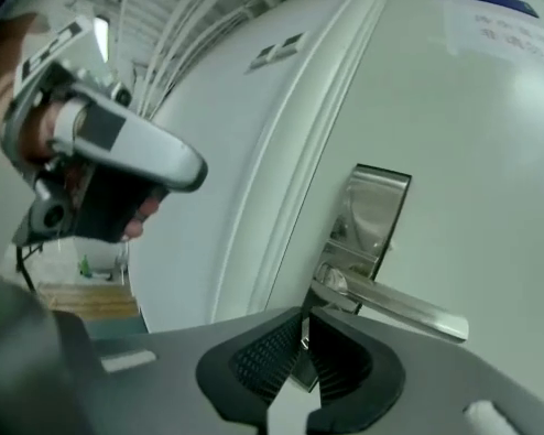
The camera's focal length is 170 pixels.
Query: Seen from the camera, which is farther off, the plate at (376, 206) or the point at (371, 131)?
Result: point at (371, 131)
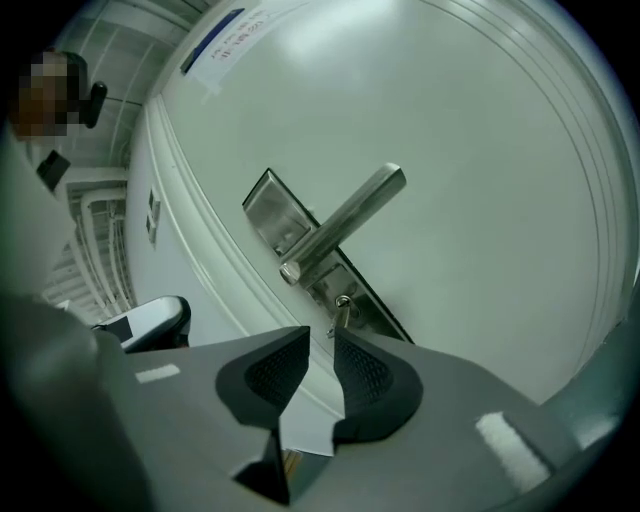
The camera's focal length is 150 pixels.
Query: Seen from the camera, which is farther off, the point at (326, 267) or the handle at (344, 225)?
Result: point at (326, 267)
